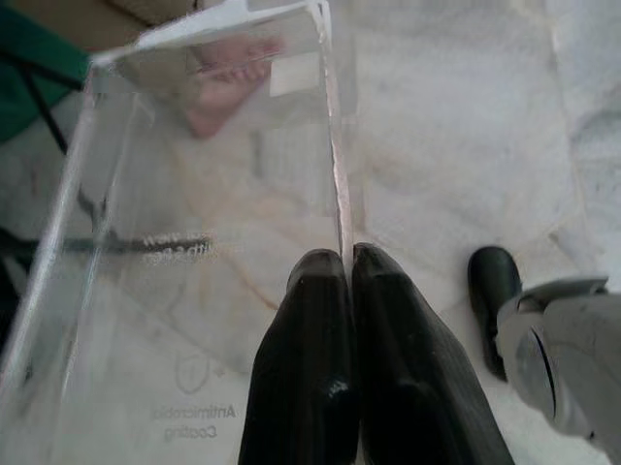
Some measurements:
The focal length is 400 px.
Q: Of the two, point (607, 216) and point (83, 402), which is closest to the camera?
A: Point (83, 402).
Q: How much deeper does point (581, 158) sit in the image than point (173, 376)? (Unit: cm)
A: About 49.3 centimeters.
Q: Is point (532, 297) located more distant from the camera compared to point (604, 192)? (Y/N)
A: N.
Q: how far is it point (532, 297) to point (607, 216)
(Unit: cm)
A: About 38.0 centimeters.
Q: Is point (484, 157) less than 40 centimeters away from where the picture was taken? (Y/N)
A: N.
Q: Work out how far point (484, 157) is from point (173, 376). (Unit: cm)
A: About 64.5 centimeters.
